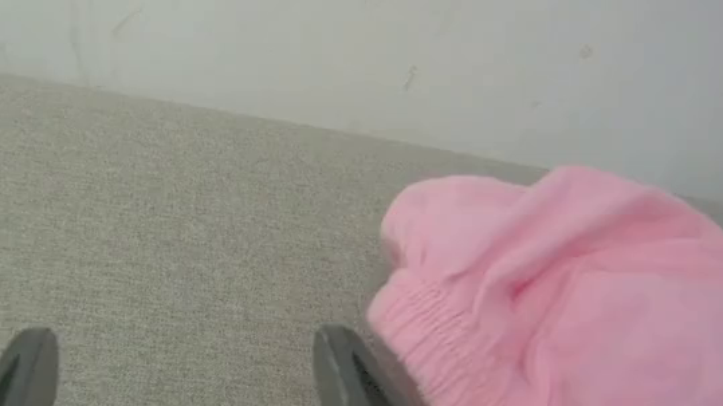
farther object (the spot at (236, 389) | the spot at (240, 148)) ... the spot at (240, 148)
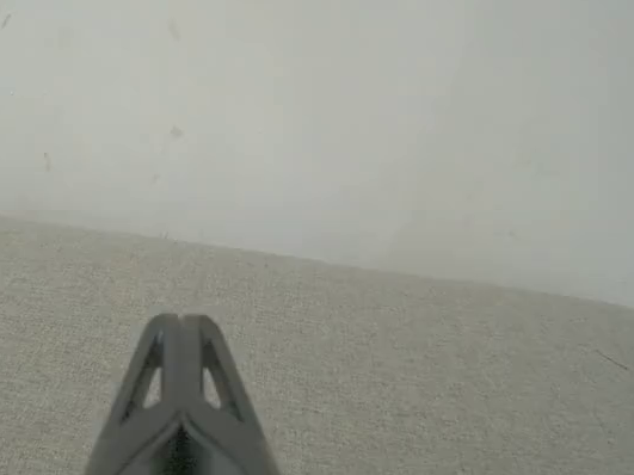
farther object (the spot at (318, 440) | the spot at (359, 69)) ... the spot at (359, 69)
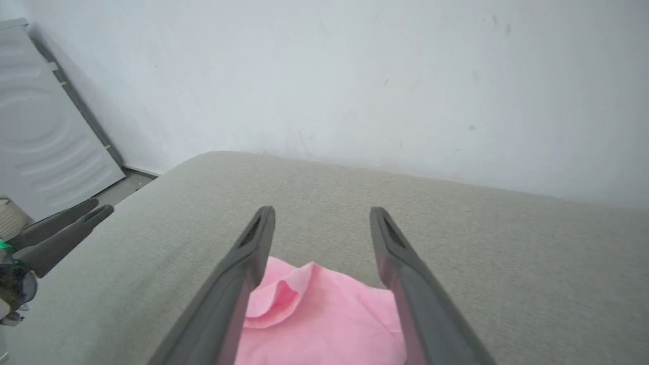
farther object (the spot at (495, 283) | the white appliance at (46, 132)) ... the white appliance at (46, 132)
